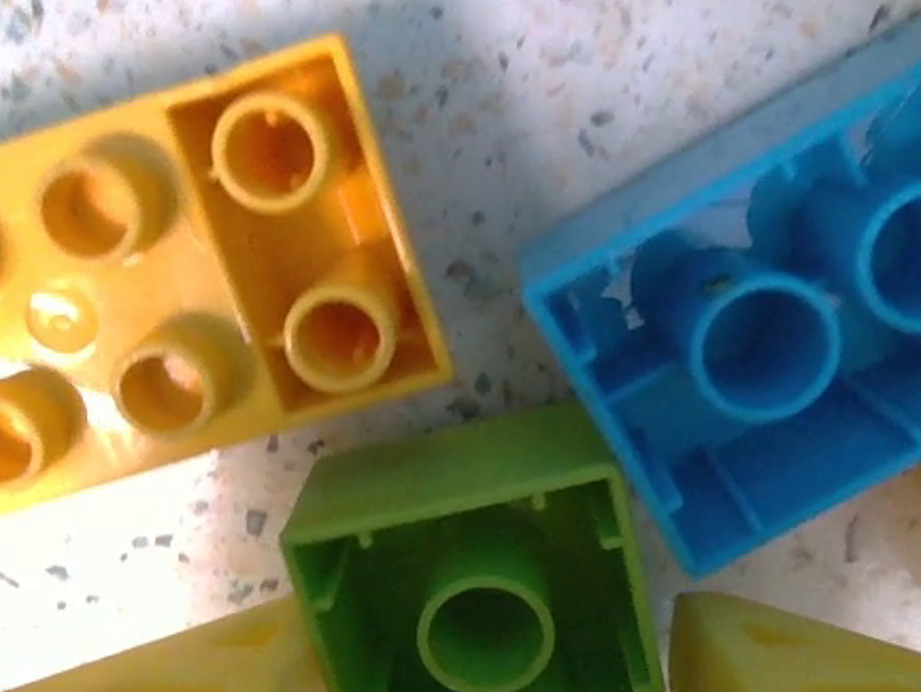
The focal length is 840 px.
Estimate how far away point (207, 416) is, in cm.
7.2
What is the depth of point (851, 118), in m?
0.07
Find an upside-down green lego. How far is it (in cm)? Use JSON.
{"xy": [488, 624], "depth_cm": 8.8}
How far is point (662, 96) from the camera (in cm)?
8.8
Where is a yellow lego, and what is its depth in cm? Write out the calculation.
Location: (109, 305)
Opposite edges: (35, 132), (137, 471)
Apparent span = √((137 − 35)² + (471 − 132)²) = 354 px
Physical span ≈ 3.1 cm
Depth = focal length × physical span ÷ apparent span = 840 × 3.1 ÷ 354 = 7.4 cm
